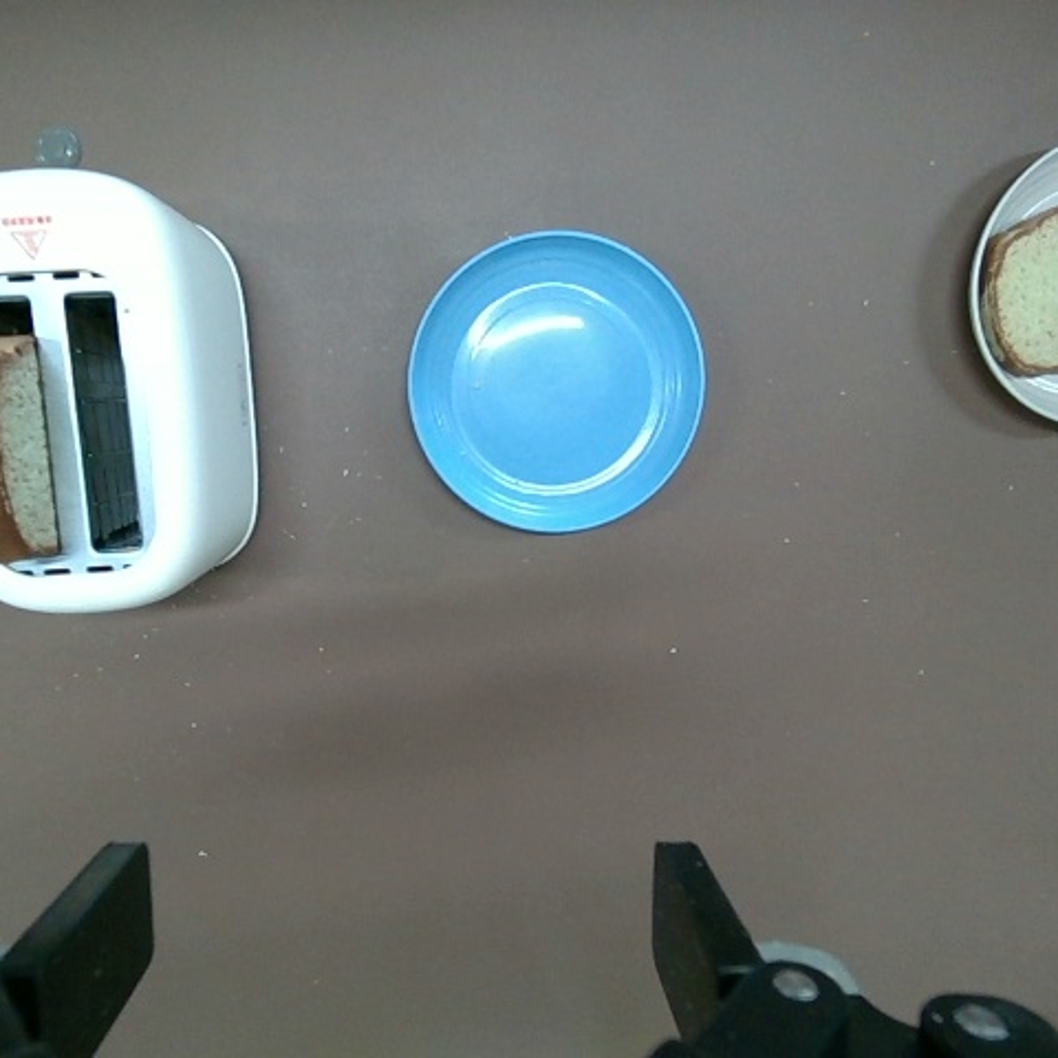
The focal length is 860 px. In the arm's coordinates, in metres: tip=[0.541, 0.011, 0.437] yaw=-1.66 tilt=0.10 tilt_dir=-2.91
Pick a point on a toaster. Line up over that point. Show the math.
Toaster: at (197, 395)
Going straight down, the gripper lands at: (425, 513)
Gap right in the picture ≈ -0.114 m
Gap up in the picture ≈ 0.087 m
Picture right, in the arm's axes = (cos(yaw), sin(yaw)) = (cos(-1.66), sin(-1.66)) = (-0.089, -0.996)
Picture up, in the arm's axes = (-sin(yaw), cos(yaw)) = (0.996, -0.089)
Move = gap right * picture right + gap up * picture up = -0.114 * (-0.089, -0.996) + 0.087 * (0.996, -0.089) = (0.097, 0.106) m
Target = tip + move = (0.541, 0.011) + (0.097, 0.106) = (0.638, 0.117) m
Length of the move = sqrt(0.097^2 + 0.106^2) = 0.144 m
Lined up to begin with (within 0.02 m)? 0.144 >= 0.02, so no
